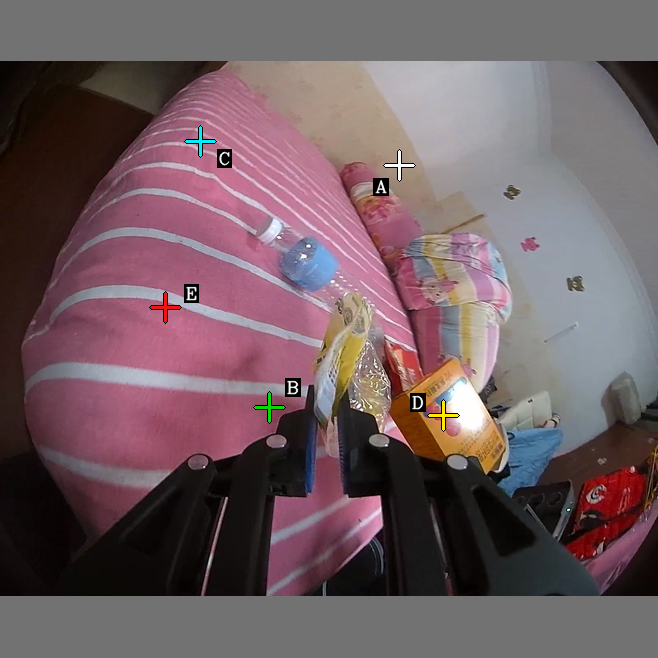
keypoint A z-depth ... 164.1 centimeters
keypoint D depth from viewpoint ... 18.7 centimeters
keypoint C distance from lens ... 27.4 centimeters
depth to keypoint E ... 16.5 centimeters
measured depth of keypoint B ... 21.1 centimeters
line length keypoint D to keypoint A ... 204.5 centimeters
